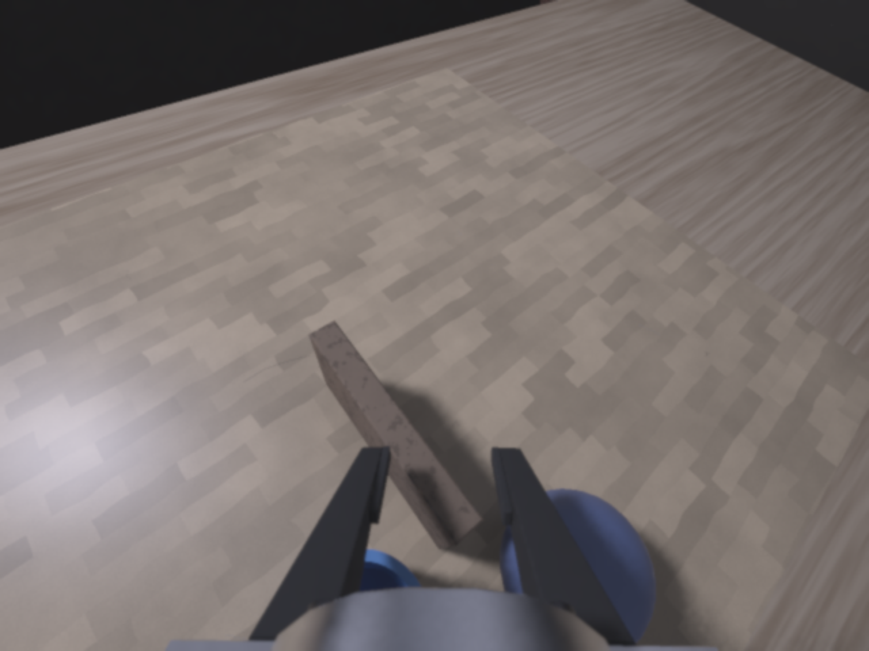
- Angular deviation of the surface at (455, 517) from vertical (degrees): 90 deg
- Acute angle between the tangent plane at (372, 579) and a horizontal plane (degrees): 0 deg
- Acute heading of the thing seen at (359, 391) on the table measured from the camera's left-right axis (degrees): 52 deg
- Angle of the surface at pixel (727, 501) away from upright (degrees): 90 deg
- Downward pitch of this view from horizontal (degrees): 59 deg
